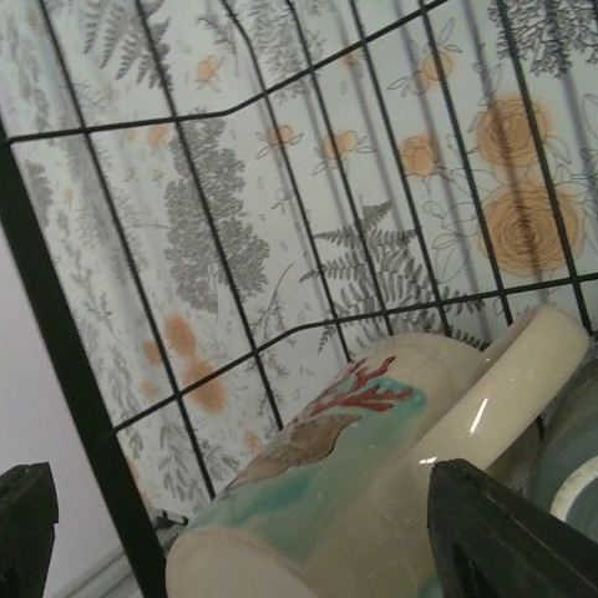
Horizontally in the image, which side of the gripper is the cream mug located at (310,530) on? right
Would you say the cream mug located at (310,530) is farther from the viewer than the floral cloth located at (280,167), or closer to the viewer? closer
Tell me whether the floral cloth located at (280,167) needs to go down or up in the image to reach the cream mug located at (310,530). down
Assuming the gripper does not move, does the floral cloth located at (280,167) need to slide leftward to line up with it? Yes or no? yes
